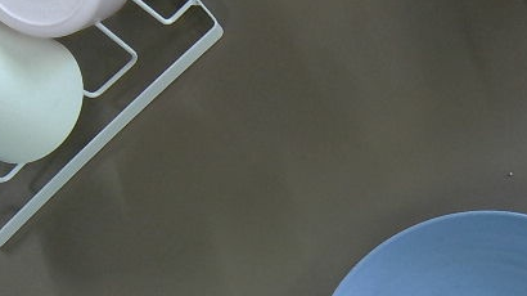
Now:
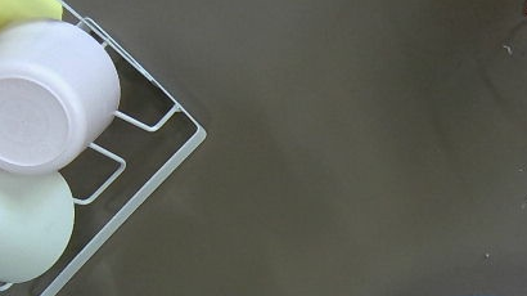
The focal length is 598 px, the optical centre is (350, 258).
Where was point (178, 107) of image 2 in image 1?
[194, 0]
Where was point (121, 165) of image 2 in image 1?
[132, 57]
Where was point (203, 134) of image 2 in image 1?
[220, 31]
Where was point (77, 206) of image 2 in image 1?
[85, 98]
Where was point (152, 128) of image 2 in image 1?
[166, 20]
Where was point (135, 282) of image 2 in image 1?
[141, 182]
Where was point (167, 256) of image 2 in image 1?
[176, 157]
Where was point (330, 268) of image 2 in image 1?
[346, 178]
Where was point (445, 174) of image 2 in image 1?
[472, 87]
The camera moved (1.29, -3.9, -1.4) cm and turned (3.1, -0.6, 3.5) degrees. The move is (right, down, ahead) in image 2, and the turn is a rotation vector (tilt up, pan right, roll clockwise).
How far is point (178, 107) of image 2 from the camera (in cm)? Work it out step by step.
Same point in image 1: (194, 0)
Lens distortion: small
Without the rotation = (194, 0) rotated by (-3.1, 0.6, -3.5) degrees = (190, 48)
Parallax in y = 48 - 107 = -59 px
Pixels from centre = 48 - 258 = -210 px
Depth = (focal length * move down - pixels from centre * move ahead) / parallax = (598 * (-3.9) - (-210) * (-1.4)) / (-59) = (-2332.2 - 294) / (-59) = -2626.2 / (-59) = 44.5 cm
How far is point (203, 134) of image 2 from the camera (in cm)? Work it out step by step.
Same point in image 1: (220, 31)
Lens distortion: small
Without the rotation = (220, 31) rotated by (-3.1, 0.6, -3.5) degrees = (217, 76)
Parallax in y = 76 - 134 = -58 px
Pixels from centre = 76 - 258 = -182 px
Depth = (focal length * move down - pixels from centre * move ahead) / parallax = (598 * (-3.9) - (-182) * (-1.4)) / (-58) = (-2332.2 - 254.8) / (-58) = -2587 / (-58) = 44.6 cm
